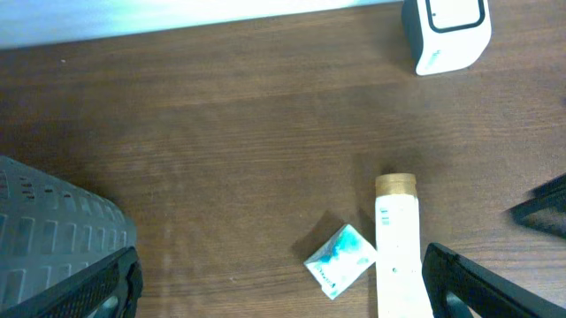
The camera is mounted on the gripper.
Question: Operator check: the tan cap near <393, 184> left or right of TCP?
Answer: From what I can see, right.

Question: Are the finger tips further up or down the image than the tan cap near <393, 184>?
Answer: In the image, the finger tips appear further down.

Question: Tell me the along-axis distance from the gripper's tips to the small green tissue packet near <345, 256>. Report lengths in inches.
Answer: 7.1 inches.

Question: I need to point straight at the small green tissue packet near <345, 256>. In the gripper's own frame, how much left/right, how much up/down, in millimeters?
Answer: Move 72 millimeters to the right and 176 millimeters down.

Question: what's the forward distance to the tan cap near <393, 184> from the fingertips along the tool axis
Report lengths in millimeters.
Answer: Estimated 233 millimeters.

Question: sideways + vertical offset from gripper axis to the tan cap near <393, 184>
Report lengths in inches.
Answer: To center the tan cap near <393, 184> on the tool axis, the gripper moves 5.3 inches to the right and 4.3 inches down.

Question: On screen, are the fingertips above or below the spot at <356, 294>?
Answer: In the photo, the fingertips are above the spot at <356, 294>.

